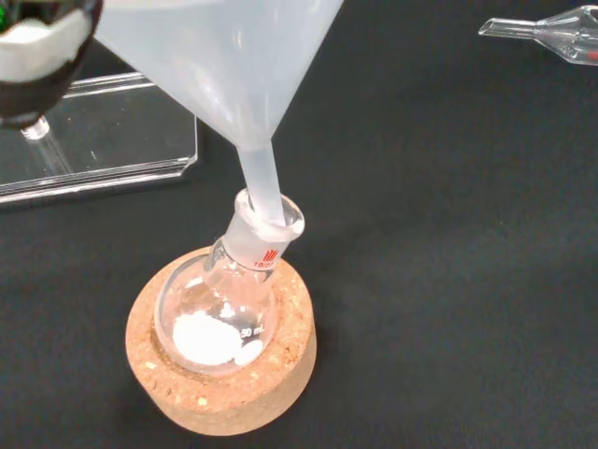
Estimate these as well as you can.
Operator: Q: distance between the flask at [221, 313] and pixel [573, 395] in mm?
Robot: 148
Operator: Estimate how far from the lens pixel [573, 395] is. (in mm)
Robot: 238
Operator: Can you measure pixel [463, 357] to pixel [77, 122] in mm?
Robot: 275
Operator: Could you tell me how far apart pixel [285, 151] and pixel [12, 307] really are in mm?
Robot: 169
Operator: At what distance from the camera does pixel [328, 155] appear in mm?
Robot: 338
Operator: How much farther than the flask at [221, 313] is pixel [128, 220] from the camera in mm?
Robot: 97
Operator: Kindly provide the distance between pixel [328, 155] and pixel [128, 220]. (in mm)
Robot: 120
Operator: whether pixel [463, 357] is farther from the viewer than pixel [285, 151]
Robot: no
